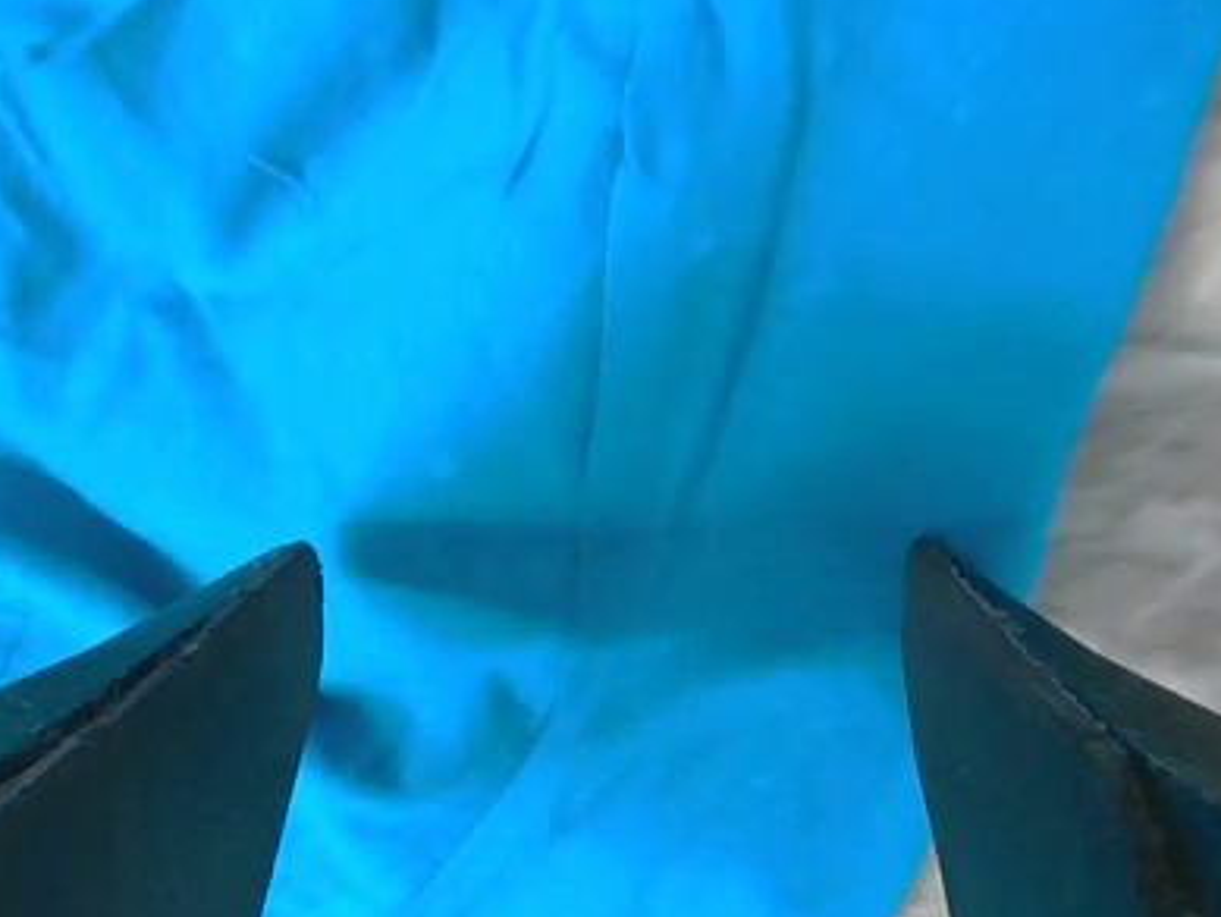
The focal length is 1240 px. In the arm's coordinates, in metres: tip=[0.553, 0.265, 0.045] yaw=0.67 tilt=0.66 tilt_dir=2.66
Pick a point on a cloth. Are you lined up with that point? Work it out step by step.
Cloth: pixel (550, 146)
Where the gripper would land if lowered straight down: (646, 530)
Gap right in the image ≈ -0.011 m
Gap up in the image ≈ 0.050 m
Image right, in the arm's axes = (cos(yaw), sin(yaw)) = (cos(0.67), sin(0.67)) = (0.784, 0.621)
Image up, in the arm's axes = (-sin(yaw), cos(yaw)) = (-0.621, 0.784)
Move = gap right × image right + gap up × image up = -0.011 × (0.784, 0.621) + 0.050 × (-0.621, 0.784) = (-0.040, 0.032) m
New position = tip + move = (0.553, 0.265) + (-0.040, 0.032) = (0.513, 0.297) m
Length of the move = √((-0.040)² + 0.032²) = 0.051 m
Lined up (within 0.02 m)? 0.051 ≥ 0.02, so no
